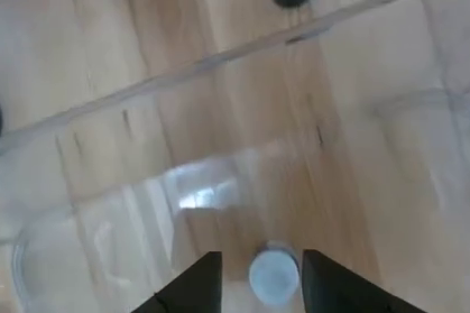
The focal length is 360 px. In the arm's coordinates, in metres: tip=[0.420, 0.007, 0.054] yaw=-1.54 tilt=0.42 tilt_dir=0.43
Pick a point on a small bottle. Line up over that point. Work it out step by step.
Small bottle: at (273, 275)
Where the gripper would land: (273, 256)
Gap right in the image ≈ 0.000 m
Gap up in the image ≈ -0.008 m
Image right, in the arm's axes = (cos(yaw), sin(yaw)) = (cos(-1.54), sin(-1.54)) = (0.031, -1.000)
Image up, in the arm's axes = (-sin(yaw), cos(yaw)) = (1.000, 0.031)
Move = gap right × image right + gap up × image up = 0.000 × (0.031, -1.000) + (-0.008) × (1.000, 0.031) = (-0.008, 0.000) m
Goal = tip + move = (0.420, 0.007) + (-0.008, 0.000) = (0.412, 0.007) m
Length of the move = √((-0.008)² + 0.000²) = 0.008 m
Lined up before moving (within 0.02 m)? 0.008 < 0.02, so yes
